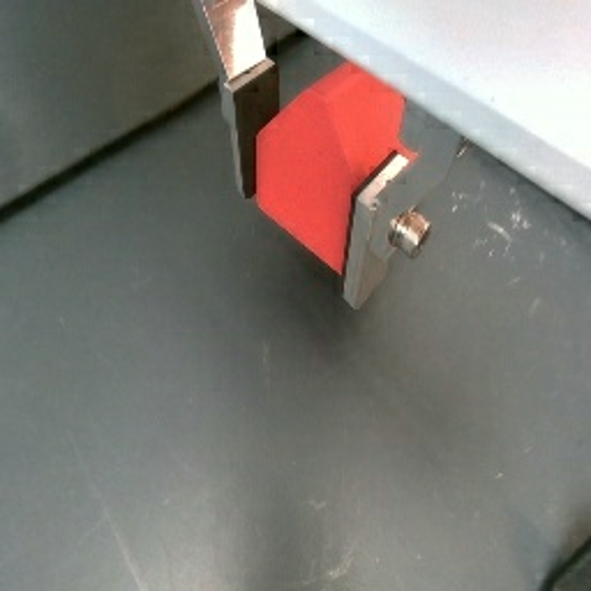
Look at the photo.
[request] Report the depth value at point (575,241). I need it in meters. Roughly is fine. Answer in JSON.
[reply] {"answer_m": 0.20}
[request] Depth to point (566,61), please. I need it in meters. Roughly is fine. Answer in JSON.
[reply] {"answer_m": 0.05}
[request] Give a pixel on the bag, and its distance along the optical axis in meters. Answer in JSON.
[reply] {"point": null, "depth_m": null}
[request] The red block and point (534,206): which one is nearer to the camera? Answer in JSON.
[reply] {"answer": "red block"}
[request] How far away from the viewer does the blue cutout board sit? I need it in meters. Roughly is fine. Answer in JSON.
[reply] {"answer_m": null}
